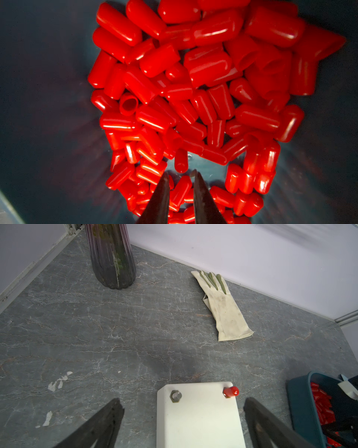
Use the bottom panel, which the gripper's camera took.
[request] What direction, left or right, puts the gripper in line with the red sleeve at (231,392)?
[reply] right
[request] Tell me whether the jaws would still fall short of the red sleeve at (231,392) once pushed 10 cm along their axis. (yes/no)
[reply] No
